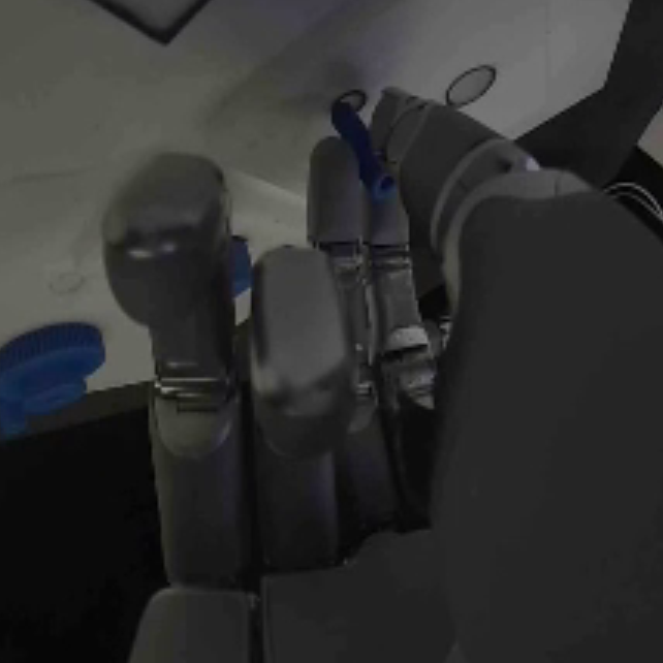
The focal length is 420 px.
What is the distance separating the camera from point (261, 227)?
0.607ft

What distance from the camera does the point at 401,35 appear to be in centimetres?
10.6

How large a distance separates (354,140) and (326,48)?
27 mm

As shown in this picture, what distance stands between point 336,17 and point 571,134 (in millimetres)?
242

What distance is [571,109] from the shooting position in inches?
8.21

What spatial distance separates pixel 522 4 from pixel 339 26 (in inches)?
2.42

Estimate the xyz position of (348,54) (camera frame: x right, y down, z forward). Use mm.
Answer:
(2, -61, 107)

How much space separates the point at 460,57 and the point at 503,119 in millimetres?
69

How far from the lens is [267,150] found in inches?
5.42

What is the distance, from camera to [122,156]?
11.4 centimetres

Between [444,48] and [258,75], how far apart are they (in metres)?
0.058

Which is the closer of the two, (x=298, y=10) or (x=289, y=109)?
(x=298, y=10)

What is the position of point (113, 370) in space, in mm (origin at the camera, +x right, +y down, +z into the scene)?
(-152, 23, 281)

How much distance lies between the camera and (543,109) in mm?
191

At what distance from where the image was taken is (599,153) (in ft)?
1.099

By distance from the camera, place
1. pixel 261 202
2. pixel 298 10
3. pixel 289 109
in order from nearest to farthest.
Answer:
pixel 298 10
pixel 289 109
pixel 261 202

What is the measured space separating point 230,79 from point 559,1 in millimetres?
112

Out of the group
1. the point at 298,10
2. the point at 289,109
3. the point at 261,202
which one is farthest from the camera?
the point at 261,202

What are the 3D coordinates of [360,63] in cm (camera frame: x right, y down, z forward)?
(0.6, -6.2, 11.2)

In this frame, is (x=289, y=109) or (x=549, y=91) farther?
(x=549, y=91)

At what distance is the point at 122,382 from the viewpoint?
1.040ft

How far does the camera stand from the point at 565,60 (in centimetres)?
15.1

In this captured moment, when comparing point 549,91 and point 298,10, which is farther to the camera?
point 549,91
